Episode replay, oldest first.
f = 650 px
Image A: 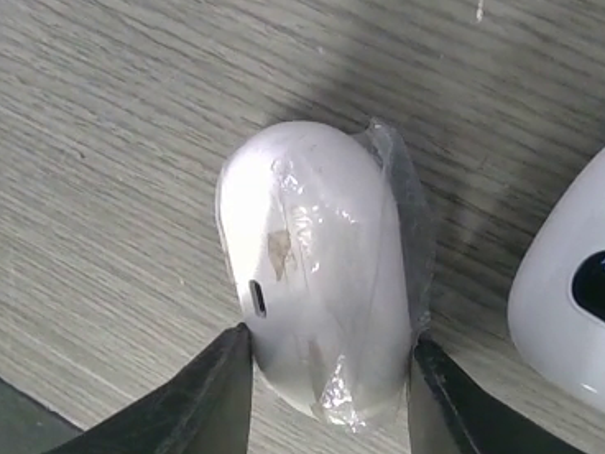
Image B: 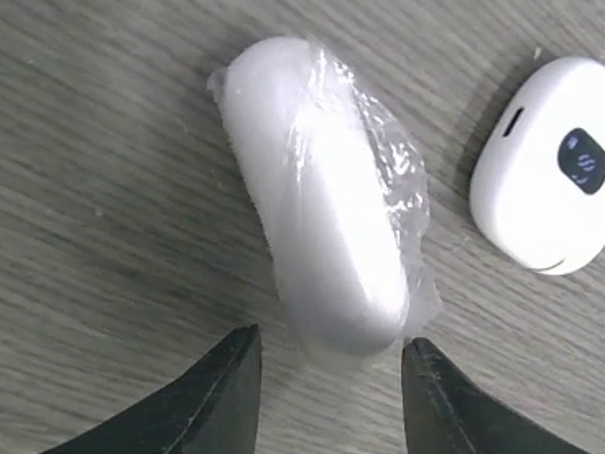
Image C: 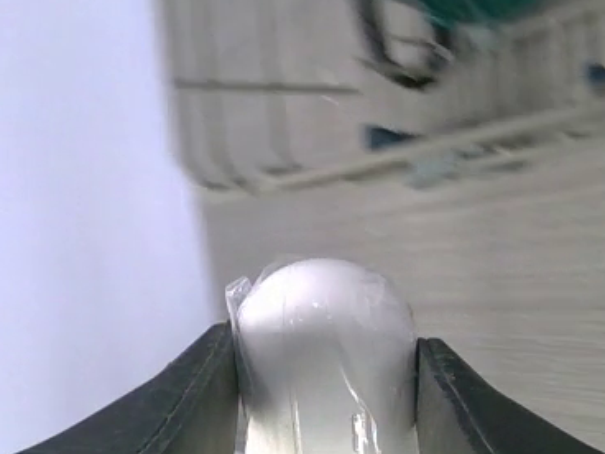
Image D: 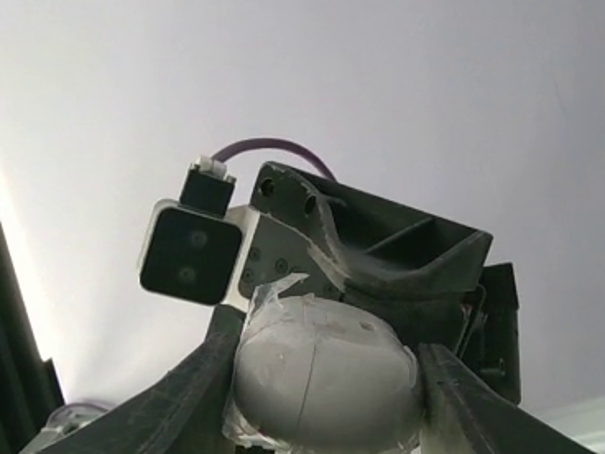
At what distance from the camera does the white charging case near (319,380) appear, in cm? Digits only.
12.4
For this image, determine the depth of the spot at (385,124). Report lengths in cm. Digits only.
72.3
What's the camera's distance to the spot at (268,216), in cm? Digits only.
26.9
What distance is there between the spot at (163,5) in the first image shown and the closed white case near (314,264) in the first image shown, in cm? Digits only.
6.8
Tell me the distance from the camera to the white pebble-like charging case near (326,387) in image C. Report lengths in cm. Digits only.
13.7
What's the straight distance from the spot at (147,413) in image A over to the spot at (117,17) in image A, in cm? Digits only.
9.7
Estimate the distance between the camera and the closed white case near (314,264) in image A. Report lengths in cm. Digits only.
12.4
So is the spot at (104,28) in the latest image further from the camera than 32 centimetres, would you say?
Yes
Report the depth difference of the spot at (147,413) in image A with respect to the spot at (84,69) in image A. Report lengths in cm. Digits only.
-6.8
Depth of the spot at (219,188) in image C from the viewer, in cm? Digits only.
30.7
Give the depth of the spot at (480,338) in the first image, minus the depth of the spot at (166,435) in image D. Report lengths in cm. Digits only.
5.6
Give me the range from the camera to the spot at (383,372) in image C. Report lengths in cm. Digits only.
13.8
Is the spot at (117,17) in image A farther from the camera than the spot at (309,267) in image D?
No
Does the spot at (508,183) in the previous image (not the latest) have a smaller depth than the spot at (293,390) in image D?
No
